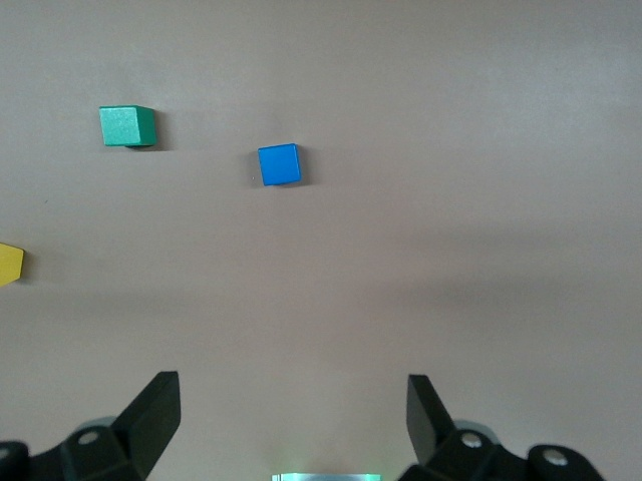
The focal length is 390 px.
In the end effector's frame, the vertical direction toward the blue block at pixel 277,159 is up.
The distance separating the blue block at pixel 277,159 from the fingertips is 38.2 centimetres.
